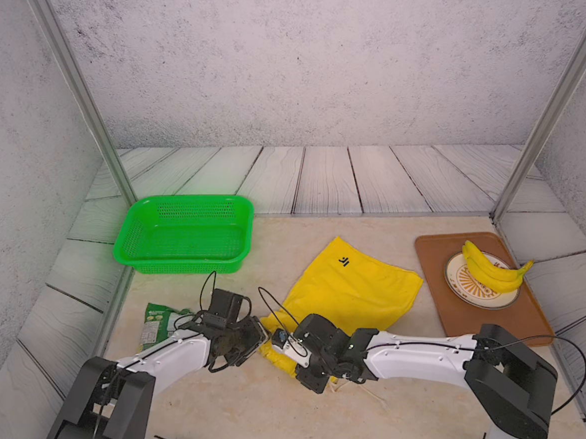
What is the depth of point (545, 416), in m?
0.459
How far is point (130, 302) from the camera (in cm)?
103.8
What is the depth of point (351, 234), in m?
1.186
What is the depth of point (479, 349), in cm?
49.9
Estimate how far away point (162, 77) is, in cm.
92.9
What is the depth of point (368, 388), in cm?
87.0
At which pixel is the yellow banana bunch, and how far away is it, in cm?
(509, 281), 100.6 cm
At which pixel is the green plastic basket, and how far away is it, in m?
(156, 234), 1.180 m
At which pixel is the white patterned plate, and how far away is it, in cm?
(460, 279), 105.8 cm
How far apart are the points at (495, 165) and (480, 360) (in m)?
0.813
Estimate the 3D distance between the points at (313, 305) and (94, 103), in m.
0.765
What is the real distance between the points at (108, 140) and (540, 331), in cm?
125.5
